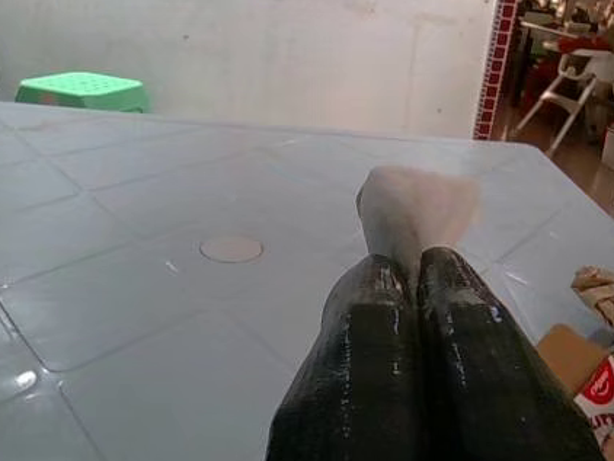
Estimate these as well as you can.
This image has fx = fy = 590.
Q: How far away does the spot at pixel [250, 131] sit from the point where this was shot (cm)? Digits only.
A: 83.4
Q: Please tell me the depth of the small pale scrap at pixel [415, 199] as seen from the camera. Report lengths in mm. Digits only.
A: 106
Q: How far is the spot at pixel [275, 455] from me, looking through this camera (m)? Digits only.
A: 0.065
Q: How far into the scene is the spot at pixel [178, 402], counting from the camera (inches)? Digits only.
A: 12.3
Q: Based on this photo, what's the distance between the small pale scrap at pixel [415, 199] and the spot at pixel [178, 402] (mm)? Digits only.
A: 244
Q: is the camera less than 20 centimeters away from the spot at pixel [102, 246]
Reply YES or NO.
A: NO
